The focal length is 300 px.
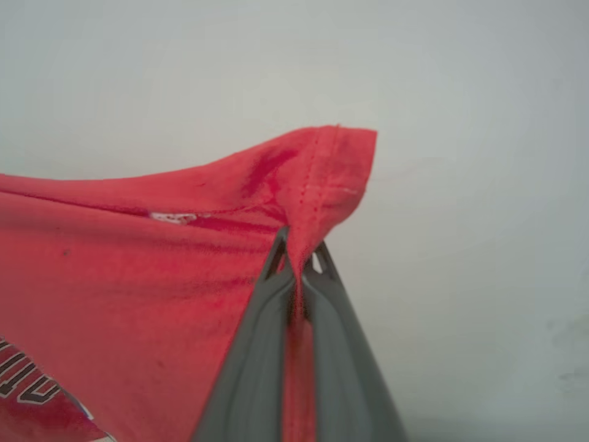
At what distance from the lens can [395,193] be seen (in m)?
0.316

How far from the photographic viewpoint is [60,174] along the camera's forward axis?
0.354m

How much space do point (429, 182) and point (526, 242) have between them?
137 millimetres

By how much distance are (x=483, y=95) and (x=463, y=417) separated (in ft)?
1.643

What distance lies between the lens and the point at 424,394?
0.463 m

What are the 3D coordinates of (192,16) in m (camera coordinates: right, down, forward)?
(-0.092, -0.184, 0.264)

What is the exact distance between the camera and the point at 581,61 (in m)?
0.247

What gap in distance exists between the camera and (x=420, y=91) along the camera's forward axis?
0.893 ft

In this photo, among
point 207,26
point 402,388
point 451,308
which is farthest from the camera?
point 402,388

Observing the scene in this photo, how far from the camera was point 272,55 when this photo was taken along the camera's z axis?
27.2 centimetres

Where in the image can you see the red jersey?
(91, 258)

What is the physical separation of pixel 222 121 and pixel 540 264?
392 mm

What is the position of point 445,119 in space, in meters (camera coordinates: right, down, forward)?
(0.143, -0.097, 0.279)

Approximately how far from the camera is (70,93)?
30.7 centimetres

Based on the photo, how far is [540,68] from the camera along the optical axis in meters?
0.253

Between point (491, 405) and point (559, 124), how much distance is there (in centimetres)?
43.4

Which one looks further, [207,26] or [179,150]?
[179,150]

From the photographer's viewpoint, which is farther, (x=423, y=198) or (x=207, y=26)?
(x=423, y=198)
